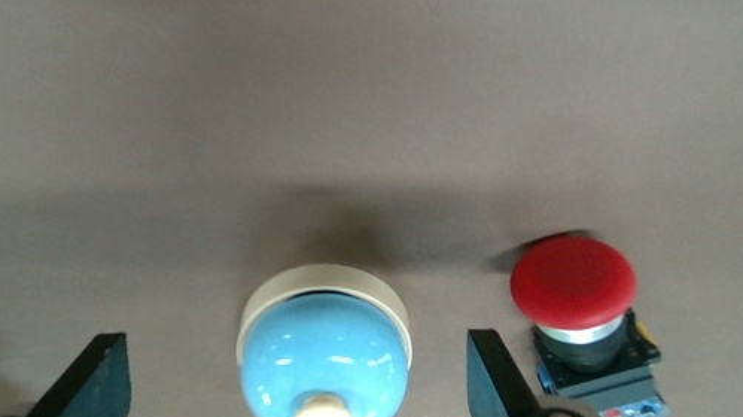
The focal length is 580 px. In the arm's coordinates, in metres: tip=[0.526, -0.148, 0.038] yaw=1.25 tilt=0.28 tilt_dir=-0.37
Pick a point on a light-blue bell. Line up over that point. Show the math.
Light-blue bell: pixel (325, 356)
Where the gripper would land: (305, 253)
Offset right in the picture ~ 0.007 m
Offset up in the picture ~ -0.019 m
Picture right, in the arm's axes = (cos(yaw), sin(yaw)) = (cos(1.25), sin(1.25)) = (0.315, 0.949)
Picture up, in the arm's axes = (-sin(yaw), cos(yaw)) = (-0.949, 0.315)
Move = offset right * picture right + offset up * picture up = 0.007 * (0.315, 0.949) + (-0.019) * (-0.949, 0.315) = (0.020, 0.001) m
New position = tip + move = (0.526, -0.148) + (0.020, 0.001) = (0.546, -0.147) m
Distance to move = sqrt(0.020**2 + 0.001**2) = 0.02002 m
Already lined up (within 0.02 m)? 0.02002 >= 0.02, so no
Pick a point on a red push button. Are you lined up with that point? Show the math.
Red push button: pixel (575, 286)
Where the gripper would land: (305, 253)
Offset right in the picture ~ 0.086 m
Offset up in the picture ~ 0.004 m
Picture right, in the arm's axes = (cos(yaw), sin(yaw)) = (cos(1.25), sin(1.25)) = (0.315, 0.949)
Picture up, in the arm's axes = (-sin(yaw), cos(yaw)) = (-0.949, 0.315)
Move = offset right * picture right + offset up * picture up = 0.086 * (0.315, 0.949) + 0.004 * (-0.949, 0.315) = (0.023, 0.083) m
New position = tip + move = (0.526, -0.148) + (0.023, 0.083) = (0.549, -0.065) m
Distance to move = sqrt(0.023**2 + 0.083**2) = 0.086 m
Lined up (within 0.02 m)? 0.086 >= 0.02, so no
